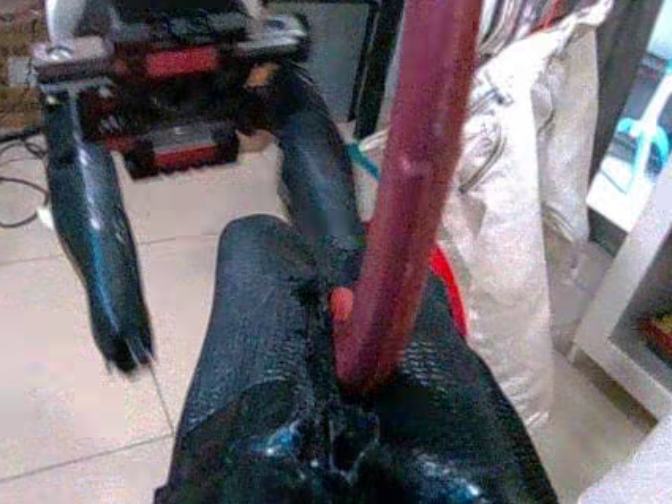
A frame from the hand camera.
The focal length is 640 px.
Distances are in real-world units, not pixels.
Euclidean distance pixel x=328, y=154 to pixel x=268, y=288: 11 centimetres.
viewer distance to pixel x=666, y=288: 115 centimetres.
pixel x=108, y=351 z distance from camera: 14 centimetres.
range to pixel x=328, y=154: 17 centimetres.
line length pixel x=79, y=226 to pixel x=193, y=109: 5 centimetres.
